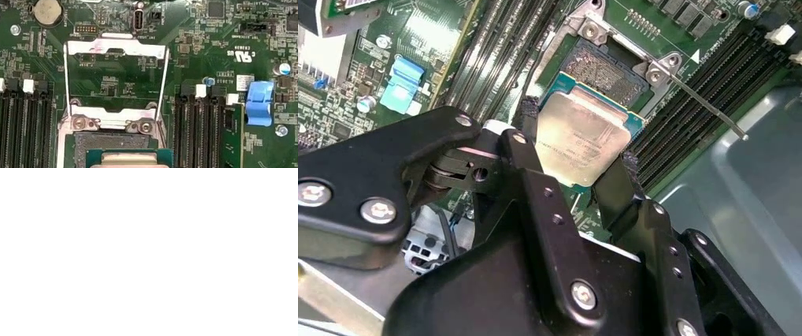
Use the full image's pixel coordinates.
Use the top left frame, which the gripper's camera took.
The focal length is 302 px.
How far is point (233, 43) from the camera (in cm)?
21.9
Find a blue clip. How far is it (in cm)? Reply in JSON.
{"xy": [259, 101], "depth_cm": 21.1}
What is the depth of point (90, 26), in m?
0.22
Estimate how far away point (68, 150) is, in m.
0.21
